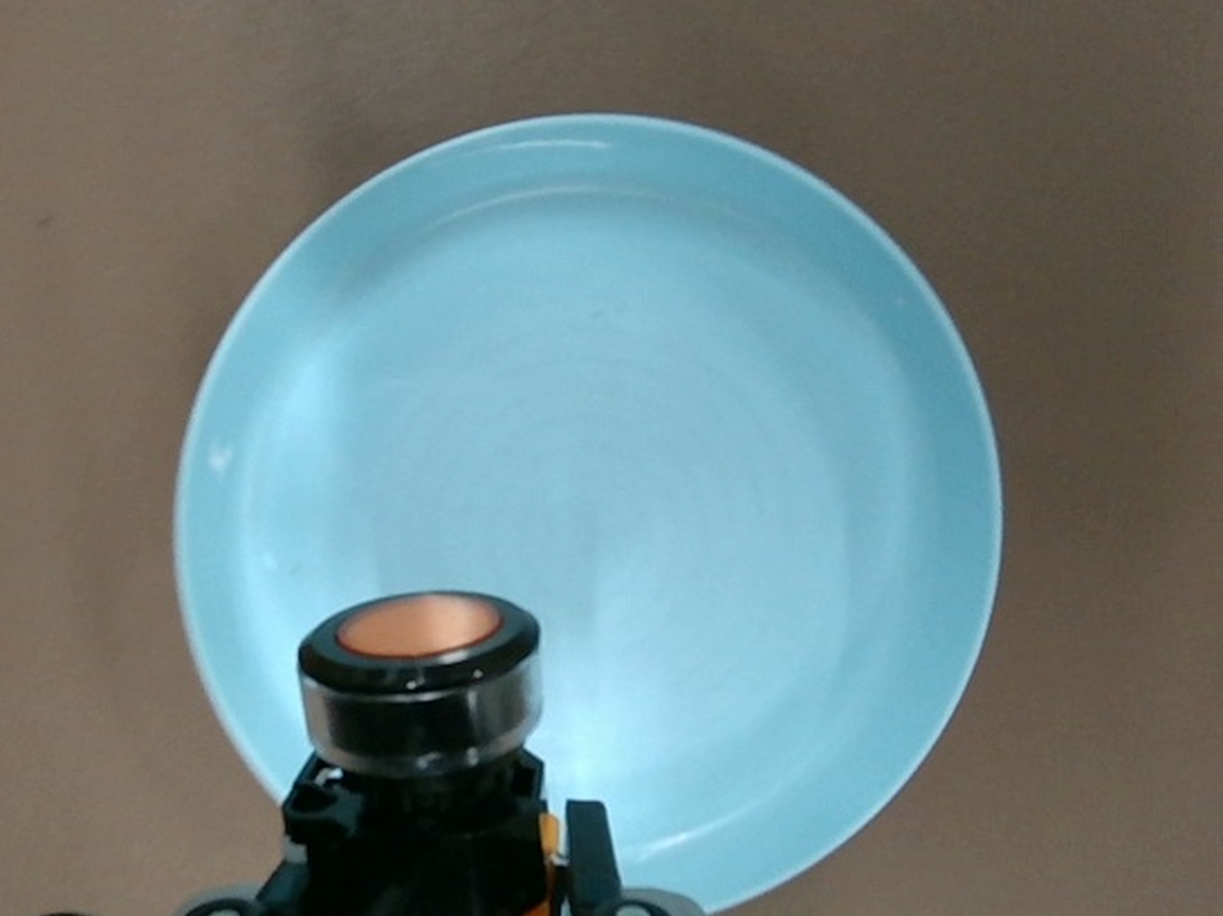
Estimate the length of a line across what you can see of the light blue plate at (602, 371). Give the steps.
Actual size ≈ 18.4 cm
Edges: (204, 389), (992, 592)
Apparent size = √((992 − 204)² + (592 − 389)²) = 814 px
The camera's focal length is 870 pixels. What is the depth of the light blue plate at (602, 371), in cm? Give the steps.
Depth = focal length × actual size / apparent size = 870 × 18.4 / 814 = 19.7 cm
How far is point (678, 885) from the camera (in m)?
0.217
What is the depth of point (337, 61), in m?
0.199
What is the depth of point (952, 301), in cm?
20.9
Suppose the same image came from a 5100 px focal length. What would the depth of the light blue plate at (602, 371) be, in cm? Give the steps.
Depth = focal length × actual size / apparent size = 5100 × 18.4 / 814 = 115.3 cm
